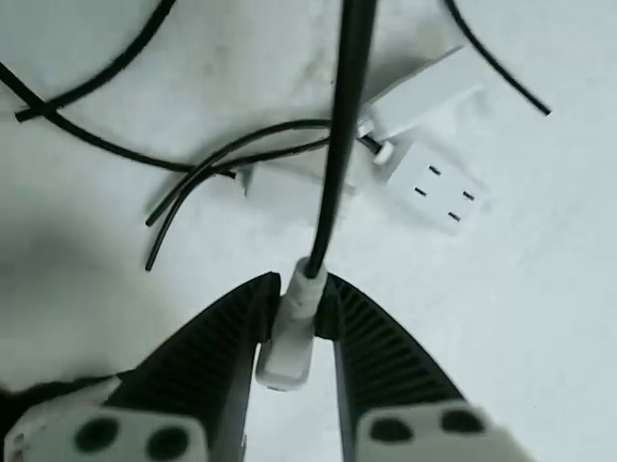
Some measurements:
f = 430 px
Q1. Looking at the picture, what's the actual width of the white plug at x=434, y=188?
A1. 3.0 cm

